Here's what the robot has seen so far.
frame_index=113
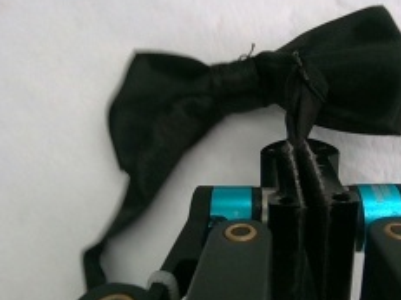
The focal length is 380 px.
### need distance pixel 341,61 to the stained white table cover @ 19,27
It's about 142 mm.

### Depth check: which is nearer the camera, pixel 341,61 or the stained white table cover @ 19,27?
The nearer one is pixel 341,61.

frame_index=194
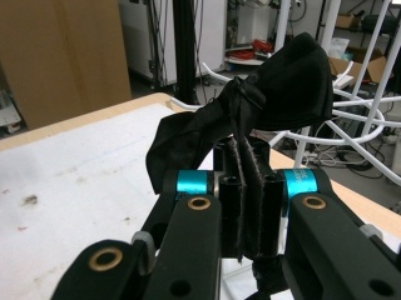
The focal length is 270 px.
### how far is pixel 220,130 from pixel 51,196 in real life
roughly 383 mm

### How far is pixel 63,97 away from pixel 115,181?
It's about 1545 mm.

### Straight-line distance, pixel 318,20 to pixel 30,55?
Roughly 2804 mm in a straight line.

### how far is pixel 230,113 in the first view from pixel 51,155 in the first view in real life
It's about 70 mm.

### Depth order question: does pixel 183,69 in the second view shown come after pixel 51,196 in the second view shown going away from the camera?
yes

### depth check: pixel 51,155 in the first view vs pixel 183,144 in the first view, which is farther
I think pixel 51,155 in the first view.

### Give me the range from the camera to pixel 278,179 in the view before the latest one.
Somewhere near 94 mm.

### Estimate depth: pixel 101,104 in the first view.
About 155 mm.

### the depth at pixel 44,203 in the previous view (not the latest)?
Estimated at 144 mm.

